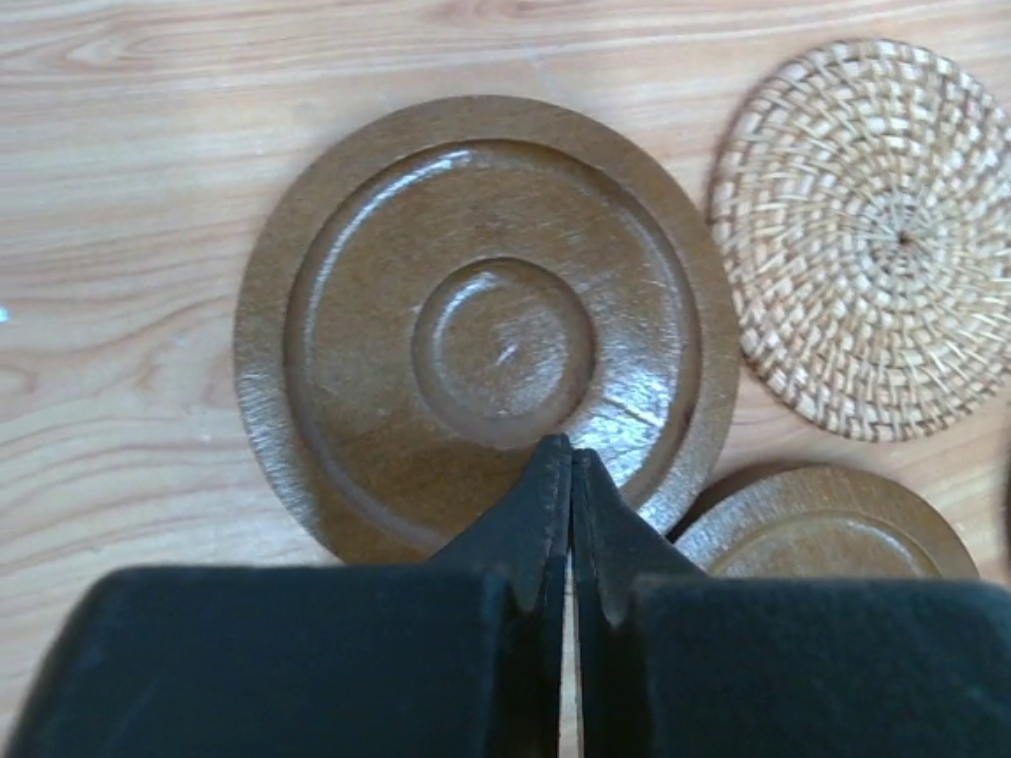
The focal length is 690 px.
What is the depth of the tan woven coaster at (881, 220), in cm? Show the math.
Real size ≈ 10.6 cm
Opposite edges: (835, 45), (931, 431)
Size in the image = √((931 - 835)² + (431 - 45)²) = 398 px
Distance from the camera = focal length · real size / size in the image = 690 · 10.6 / 398 = 18.4 cm
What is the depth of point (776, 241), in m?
0.17
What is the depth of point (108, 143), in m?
0.14
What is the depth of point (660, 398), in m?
0.16
